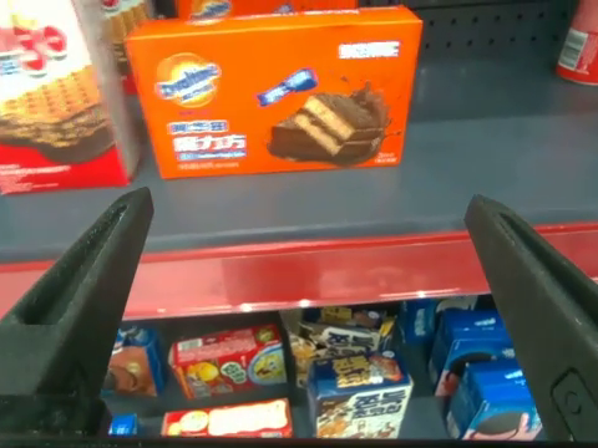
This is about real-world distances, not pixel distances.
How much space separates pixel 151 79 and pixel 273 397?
1.635ft

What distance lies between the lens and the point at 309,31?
24.0cm

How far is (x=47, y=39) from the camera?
225 mm

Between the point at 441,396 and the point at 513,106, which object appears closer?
the point at 513,106

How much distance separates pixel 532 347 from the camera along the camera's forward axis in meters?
0.095

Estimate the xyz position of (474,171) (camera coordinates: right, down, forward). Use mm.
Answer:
(127, -38, 303)

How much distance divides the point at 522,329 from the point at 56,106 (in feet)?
0.906

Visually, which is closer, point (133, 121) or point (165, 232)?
point (165, 232)

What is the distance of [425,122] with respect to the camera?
364 millimetres

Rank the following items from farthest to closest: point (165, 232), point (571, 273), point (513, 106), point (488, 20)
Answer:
1. point (488, 20)
2. point (513, 106)
3. point (165, 232)
4. point (571, 273)

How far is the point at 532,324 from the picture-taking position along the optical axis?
0.095 m

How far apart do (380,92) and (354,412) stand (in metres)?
0.367

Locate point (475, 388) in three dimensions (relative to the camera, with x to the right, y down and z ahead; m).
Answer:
(0.210, 0.197, 0.493)

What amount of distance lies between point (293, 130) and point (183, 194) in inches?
3.49

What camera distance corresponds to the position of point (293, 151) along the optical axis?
29.1 cm

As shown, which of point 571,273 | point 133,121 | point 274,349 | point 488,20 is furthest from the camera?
point 274,349

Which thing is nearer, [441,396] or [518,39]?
[518,39]

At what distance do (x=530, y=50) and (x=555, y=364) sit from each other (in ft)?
1.692

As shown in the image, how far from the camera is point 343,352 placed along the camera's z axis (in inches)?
21.59

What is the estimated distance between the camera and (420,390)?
2.041 ft

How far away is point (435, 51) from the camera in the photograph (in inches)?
18.96

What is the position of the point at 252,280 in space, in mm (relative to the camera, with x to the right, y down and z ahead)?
(-28, 34, 247)

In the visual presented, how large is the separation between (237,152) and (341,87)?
8.4 centimetres
